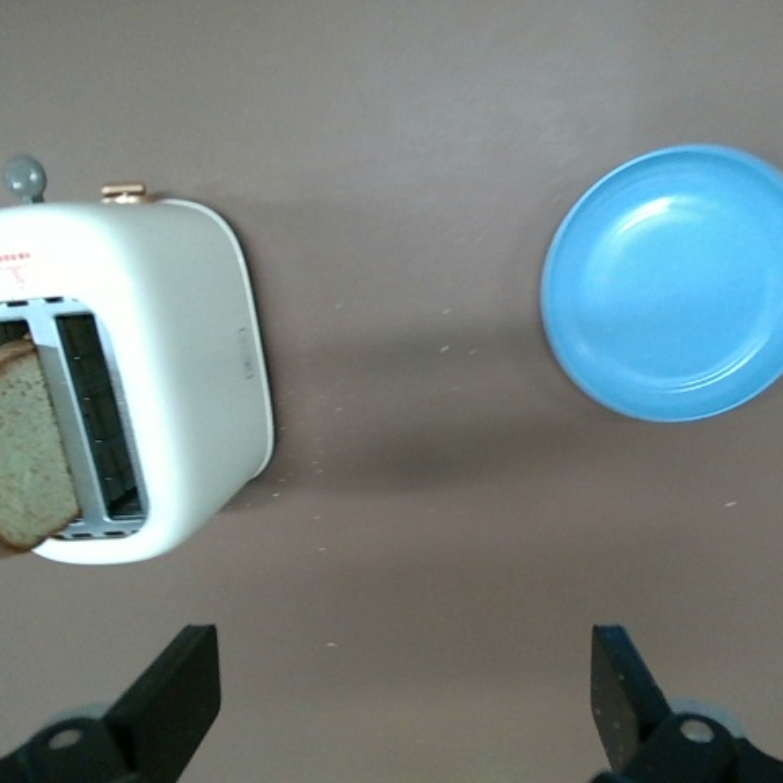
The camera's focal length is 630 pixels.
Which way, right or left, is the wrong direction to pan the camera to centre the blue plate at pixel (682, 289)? Left.
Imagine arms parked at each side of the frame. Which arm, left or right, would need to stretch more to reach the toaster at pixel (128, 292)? Right.
